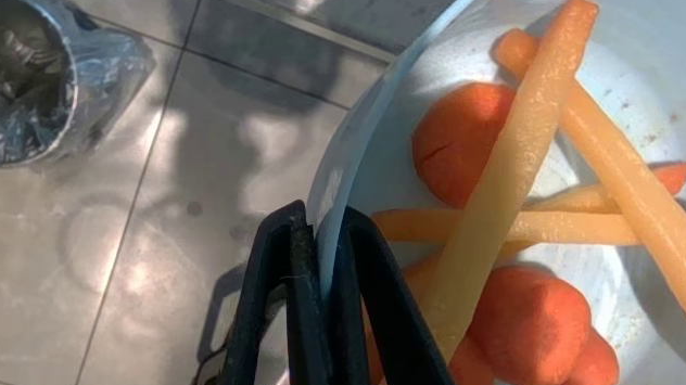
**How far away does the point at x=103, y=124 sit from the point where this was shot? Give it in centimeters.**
83.6 centimeters

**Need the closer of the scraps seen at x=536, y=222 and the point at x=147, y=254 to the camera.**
the scraps seen at x=536, y=222

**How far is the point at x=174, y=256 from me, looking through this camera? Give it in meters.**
1.083 meters

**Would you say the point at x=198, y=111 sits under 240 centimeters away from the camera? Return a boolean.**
true

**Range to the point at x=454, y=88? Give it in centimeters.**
16.9 centimeters

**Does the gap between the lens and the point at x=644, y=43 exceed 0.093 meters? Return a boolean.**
true

